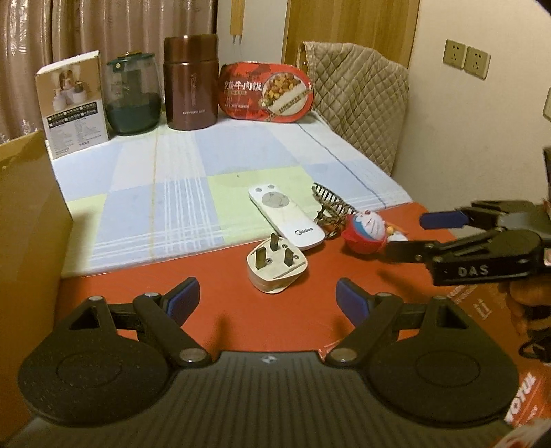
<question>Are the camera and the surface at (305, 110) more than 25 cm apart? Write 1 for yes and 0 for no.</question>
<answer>1</answer>
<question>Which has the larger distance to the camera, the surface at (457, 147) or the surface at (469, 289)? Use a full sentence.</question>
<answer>Between the surface at (457, 147) and the surface at (469, 289), the object deeper in the scene is the surface at (457, 147).</answer>
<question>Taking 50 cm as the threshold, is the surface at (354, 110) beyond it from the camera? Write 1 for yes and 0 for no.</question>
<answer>1</answer>
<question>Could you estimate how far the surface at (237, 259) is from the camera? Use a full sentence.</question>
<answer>Looking through the camera, the surface at (237, 259) is about 25.0 cm away.</answer>
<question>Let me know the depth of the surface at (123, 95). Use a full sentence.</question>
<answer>The camera is separated from the surface at (123, 95) by 39.6 cm.</answer>
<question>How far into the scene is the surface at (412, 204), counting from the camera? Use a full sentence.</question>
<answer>The camera sees the surface at (412, 204) at a depth of 35.0 cm.</answer>
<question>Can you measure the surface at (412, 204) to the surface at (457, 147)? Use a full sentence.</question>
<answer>Taking depth into account, the surface at (412, 204) and the surface at (457, 147) are 53.4 cm apart.</answer>
